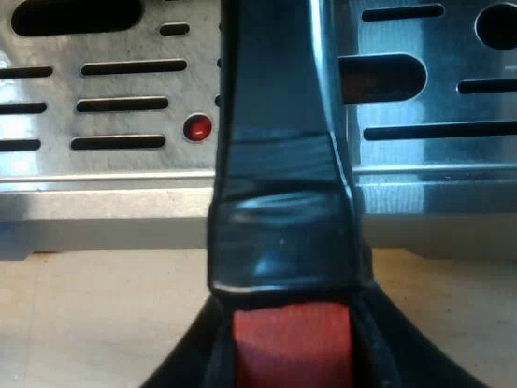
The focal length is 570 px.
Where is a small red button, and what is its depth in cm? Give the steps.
Pixel: (196, 127)
Edges: (183, 127), (212, 127)
Apparent span = 212 − 183 = 29 px
Physical span ≈ 1.1 cm
Depth = focal length × physical span / apparent span = 570 × 1.1 / 29 = 21.6 cm
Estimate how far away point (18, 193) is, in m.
0.215
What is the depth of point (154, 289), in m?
0.253
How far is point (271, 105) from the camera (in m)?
0.100
